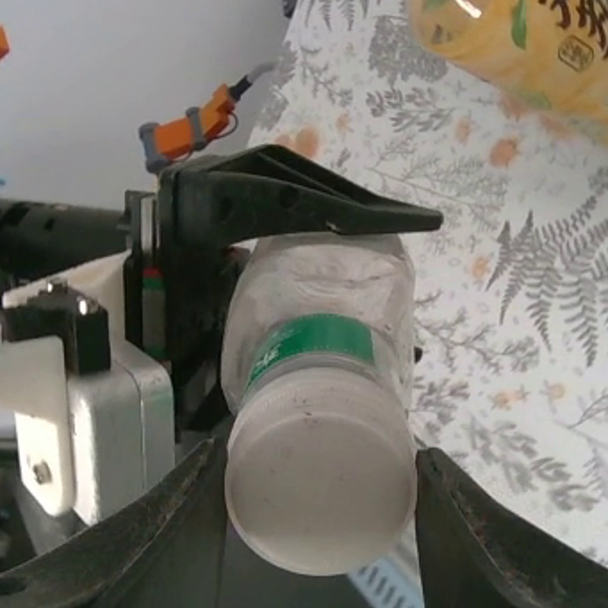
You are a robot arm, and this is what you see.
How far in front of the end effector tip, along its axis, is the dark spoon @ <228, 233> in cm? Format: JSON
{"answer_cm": null}
